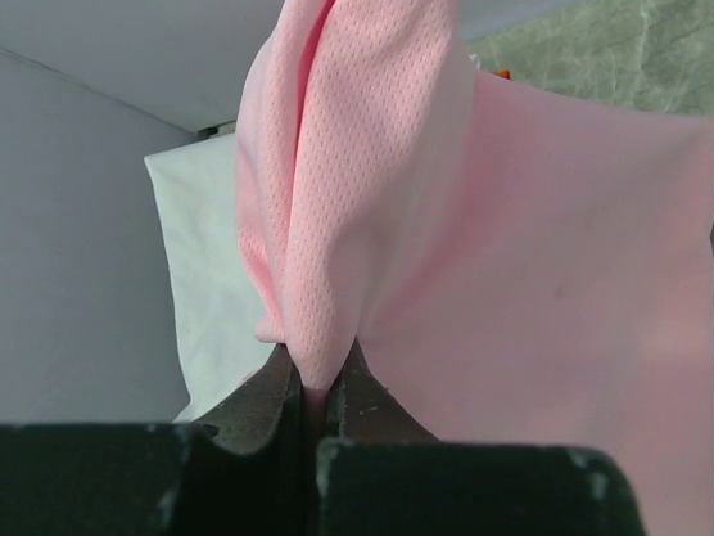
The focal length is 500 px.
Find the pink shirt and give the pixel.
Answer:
[516, 265]

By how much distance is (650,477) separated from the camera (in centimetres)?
21.7

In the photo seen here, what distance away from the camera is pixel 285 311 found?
10.7 centimetres

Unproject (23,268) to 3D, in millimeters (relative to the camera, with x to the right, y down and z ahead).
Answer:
(-249, 0, 368)

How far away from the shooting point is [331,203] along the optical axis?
0.098 m

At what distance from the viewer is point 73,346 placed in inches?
15.42

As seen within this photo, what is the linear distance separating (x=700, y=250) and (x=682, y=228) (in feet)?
0.043

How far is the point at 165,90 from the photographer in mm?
424

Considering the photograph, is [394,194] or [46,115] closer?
[394,194]

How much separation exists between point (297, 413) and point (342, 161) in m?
0.047

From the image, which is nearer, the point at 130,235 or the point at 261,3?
the point at 261,3

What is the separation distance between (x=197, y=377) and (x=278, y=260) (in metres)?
0.244

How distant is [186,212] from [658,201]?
0.264m

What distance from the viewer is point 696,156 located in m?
0.225

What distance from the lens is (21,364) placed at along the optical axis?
36.0 centimetres

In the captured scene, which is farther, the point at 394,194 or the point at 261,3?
the point at 261,3

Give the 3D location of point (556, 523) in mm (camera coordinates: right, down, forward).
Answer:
(12, 15, 30)

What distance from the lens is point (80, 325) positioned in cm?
39.8
